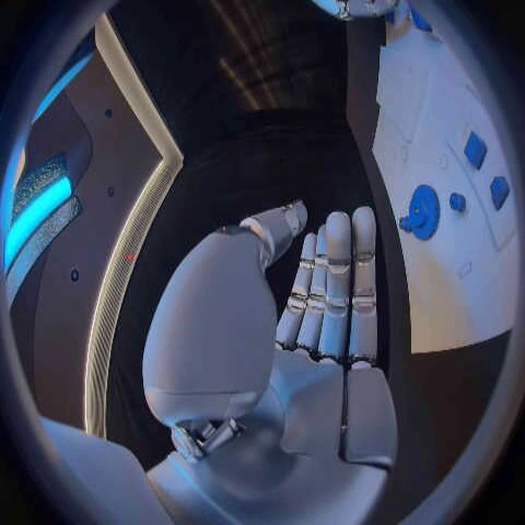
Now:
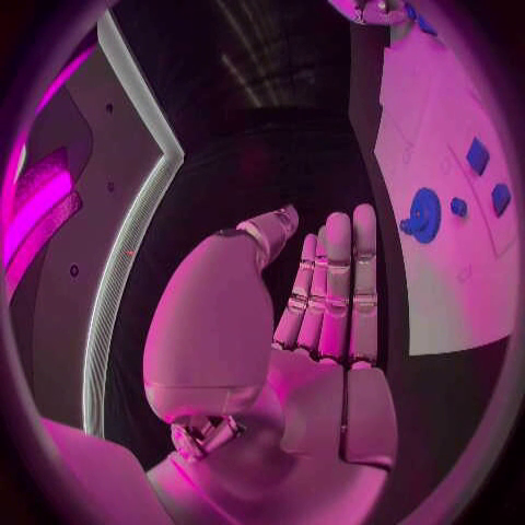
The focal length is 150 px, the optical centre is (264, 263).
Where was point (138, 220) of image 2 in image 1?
[138, 224]
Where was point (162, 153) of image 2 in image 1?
[161, 157]
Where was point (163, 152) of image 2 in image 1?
[162, 156]
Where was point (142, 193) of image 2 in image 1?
[142, 197]
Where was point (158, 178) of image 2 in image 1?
[157, 182]
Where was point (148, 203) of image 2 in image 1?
[148, 208]
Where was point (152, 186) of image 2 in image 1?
[152, 190]
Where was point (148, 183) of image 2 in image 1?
[147, 187]
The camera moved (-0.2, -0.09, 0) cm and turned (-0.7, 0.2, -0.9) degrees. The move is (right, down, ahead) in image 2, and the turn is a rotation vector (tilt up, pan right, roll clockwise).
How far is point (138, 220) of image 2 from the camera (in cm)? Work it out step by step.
Same point in image 1: (138, 224)
Lens distortion: too large to triangulate
Depth by eye ~ 87.3 cm
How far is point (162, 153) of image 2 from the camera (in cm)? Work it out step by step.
Same point in image 1: (161, 157)
Lens distortion: too large to triangulate
Depth by eye ~ 99.1 cm
